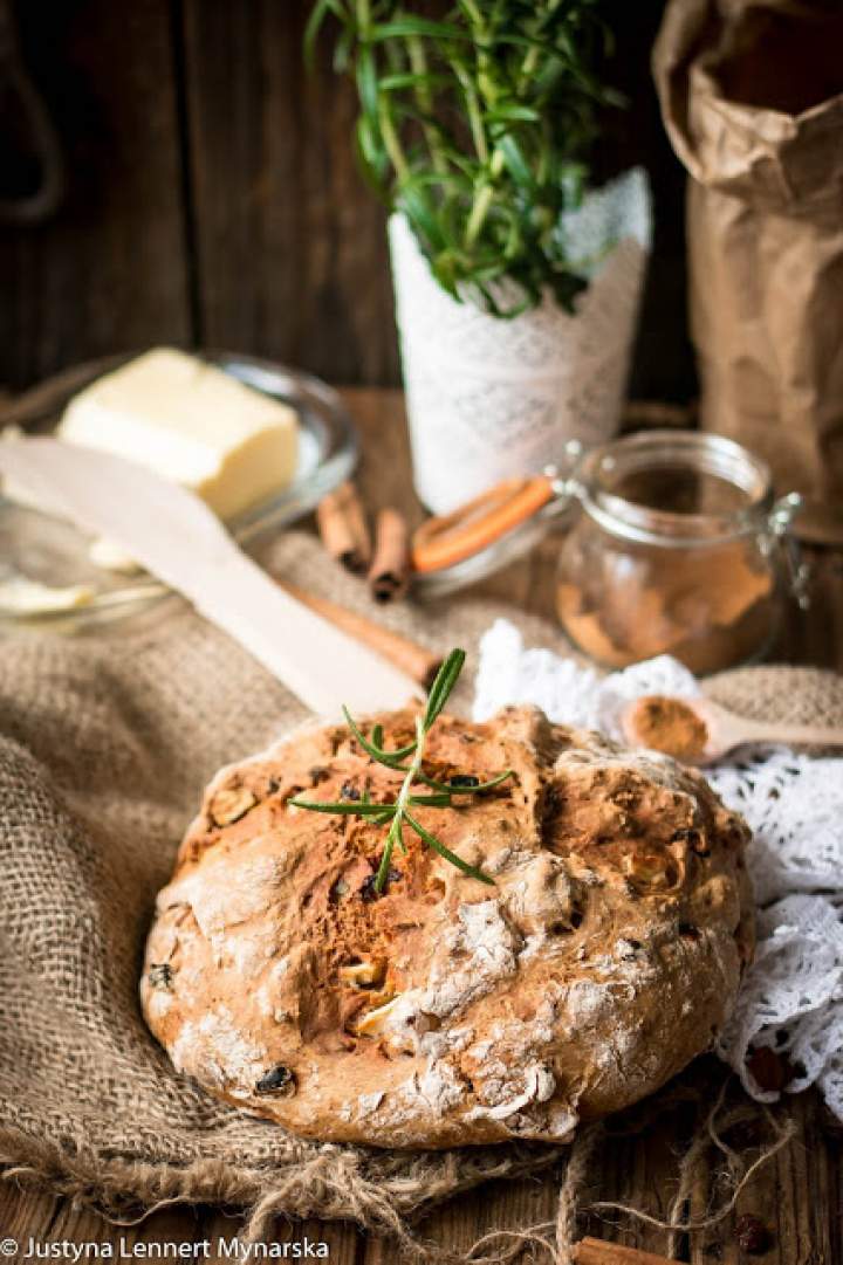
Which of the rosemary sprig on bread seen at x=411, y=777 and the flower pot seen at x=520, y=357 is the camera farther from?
The flower pot
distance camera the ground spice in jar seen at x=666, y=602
82.1 cm
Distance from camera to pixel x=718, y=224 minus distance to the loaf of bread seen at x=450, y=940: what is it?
19.8 cm
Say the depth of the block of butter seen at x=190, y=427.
91.2 cm
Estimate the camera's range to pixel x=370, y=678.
78.4 cm
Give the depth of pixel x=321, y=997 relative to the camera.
64.8 cm
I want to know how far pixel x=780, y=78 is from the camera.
84.4 cm
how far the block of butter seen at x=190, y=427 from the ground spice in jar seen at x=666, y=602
23.0 cm
